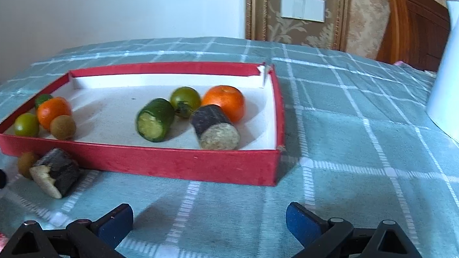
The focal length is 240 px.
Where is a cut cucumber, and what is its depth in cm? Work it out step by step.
Pixel: (155, 119)
Endpoints: (146, 140), (164, 98)
Span in the image = √((164 − 146)² + (140 − 98)²) = 46 px
Actual span ≈ 4.4 cm
Depth = focal length × actual span / span in the image = 240 × 4.4 / 46 = 23.0 cm
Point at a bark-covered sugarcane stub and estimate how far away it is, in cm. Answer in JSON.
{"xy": [56, 172], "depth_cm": 15.9}
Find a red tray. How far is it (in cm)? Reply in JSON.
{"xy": [180, 161], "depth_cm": 17.1}
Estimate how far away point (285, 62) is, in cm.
43.4
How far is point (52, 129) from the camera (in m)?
0.217
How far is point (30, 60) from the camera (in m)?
0.835
